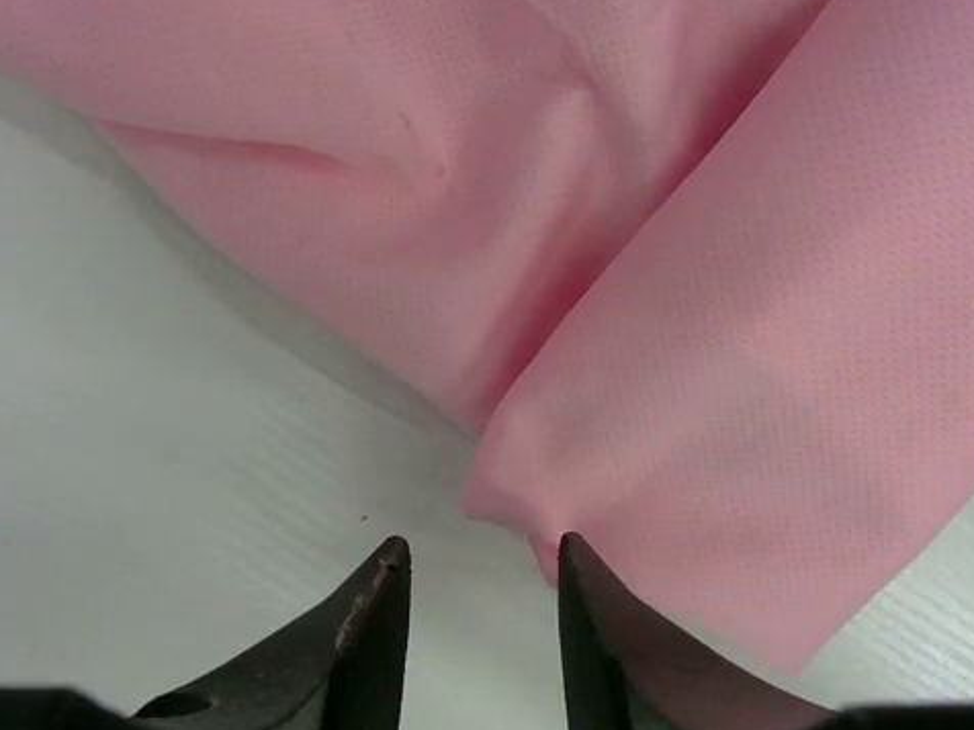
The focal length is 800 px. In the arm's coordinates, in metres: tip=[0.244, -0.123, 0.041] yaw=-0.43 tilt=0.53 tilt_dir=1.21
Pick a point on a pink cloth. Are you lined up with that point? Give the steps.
Pink cloth: pixel (749, 305)
Spot straight below the gripper: (480, 528)
Error right in the picture ≈ 0.045 m
Error up in the picture ≈ 0.046 m
Picture right, in the arm's axes = (cos(yaw), sin(yaw)) = (cos(-0.43), sin(-0.43)) = (0.909, -0.417)
Picture up, in the arm's axes = (-sin(yaw), cos(yaw)) = (0.417, 0.909)
Move = error right · picture right + error up · picture up = 0.045 · (0.909, -0.417) + 0.046 · (0.417, 0.909) = (0.060, 0.023) m
New position = tip + move = (0.244, -0.123) + (0.060, 0.023) = (0.304, -0.100) m
Distance to move = √(0.060² + 0.023²) = 0.064 m
Lined up (within 0.02 m)? 0.064 ≥ 0.02, so no
